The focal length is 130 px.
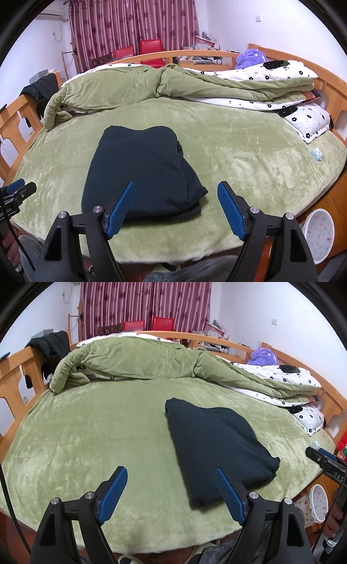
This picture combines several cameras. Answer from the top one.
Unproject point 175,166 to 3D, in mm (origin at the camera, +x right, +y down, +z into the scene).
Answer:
(-3, 43, 302)

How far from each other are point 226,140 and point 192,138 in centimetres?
12.0

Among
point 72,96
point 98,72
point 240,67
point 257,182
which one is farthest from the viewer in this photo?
point 240,67

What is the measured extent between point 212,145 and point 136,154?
9.35 inches

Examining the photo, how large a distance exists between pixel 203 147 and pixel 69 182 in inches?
18.49

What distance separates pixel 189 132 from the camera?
1.577 feet

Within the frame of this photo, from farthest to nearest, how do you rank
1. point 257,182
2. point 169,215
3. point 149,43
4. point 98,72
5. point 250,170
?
1. point 149,43
2. point 98,72
3. point 250,170
4. point 257,182
5. point 169,215

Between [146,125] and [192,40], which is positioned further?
[192,40]

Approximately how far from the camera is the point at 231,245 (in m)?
0.212

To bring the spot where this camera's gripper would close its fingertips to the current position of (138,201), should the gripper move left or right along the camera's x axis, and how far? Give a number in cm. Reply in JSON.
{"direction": "left", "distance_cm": 7.2}

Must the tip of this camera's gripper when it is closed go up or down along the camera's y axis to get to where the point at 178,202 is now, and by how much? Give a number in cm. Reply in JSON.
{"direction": "down", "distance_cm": 6.4}

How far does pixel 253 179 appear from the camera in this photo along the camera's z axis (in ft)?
1.022

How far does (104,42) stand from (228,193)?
8.910 ft

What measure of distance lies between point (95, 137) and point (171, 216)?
0.472 meters

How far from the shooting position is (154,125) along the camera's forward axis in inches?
21.08

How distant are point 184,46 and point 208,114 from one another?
87.04 inches

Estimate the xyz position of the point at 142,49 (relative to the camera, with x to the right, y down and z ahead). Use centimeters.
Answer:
(-54.6, -159.1, 169.3)

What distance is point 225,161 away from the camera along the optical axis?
366 mm

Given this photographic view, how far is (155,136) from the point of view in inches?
15.10

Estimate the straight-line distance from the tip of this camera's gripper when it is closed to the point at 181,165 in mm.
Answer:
192

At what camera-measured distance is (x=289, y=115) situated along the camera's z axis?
495 mm

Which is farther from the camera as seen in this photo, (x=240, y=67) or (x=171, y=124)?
(x=240, y=67)

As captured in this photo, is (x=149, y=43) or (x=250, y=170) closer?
(x=250, y=170)

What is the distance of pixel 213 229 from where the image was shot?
0.237 m

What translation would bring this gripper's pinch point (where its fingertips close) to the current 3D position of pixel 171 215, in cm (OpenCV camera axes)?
(-1.0, 10.2, 12.0)

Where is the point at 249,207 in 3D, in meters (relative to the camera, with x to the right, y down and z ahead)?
(0.051, 0.041, 0.075)

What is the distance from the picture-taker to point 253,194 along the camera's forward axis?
0.924 ft
